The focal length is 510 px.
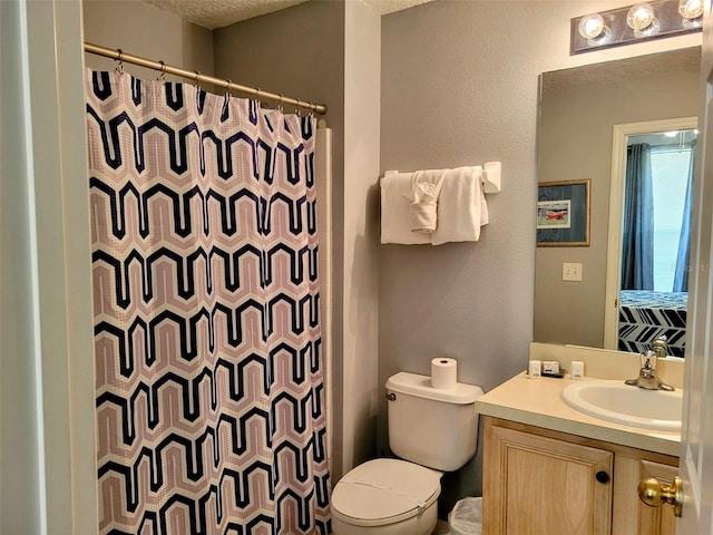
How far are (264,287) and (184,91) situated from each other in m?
0.77

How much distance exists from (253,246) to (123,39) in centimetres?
114

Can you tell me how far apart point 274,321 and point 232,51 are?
144cm

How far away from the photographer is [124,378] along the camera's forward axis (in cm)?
160

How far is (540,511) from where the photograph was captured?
5.40 ft

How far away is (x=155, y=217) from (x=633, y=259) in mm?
1701

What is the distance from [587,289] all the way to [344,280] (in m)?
1.01

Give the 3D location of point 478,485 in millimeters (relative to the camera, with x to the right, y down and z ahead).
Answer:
(546, 975, 2305)

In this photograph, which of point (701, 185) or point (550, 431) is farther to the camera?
point (550, 431)

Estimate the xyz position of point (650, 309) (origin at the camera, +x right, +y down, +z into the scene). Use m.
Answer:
(1.07, 0.15, 1.87)

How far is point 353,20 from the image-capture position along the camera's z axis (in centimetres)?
229

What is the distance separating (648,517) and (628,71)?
150 cm

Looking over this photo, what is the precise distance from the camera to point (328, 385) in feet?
7.70

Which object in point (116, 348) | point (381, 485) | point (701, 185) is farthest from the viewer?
point (381, 485)

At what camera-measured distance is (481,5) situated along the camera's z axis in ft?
7.18

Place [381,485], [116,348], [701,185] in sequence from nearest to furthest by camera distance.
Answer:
[701,185] → [116,348] → [381,485]

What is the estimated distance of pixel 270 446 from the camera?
2082mm

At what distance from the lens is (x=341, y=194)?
2299 millimetres

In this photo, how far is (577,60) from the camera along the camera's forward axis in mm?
1994

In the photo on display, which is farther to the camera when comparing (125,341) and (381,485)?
(381,485)

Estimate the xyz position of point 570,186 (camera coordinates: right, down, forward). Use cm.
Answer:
(84, -32, 202)

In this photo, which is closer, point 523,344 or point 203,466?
point 203,466

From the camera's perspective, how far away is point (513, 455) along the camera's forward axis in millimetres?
1693
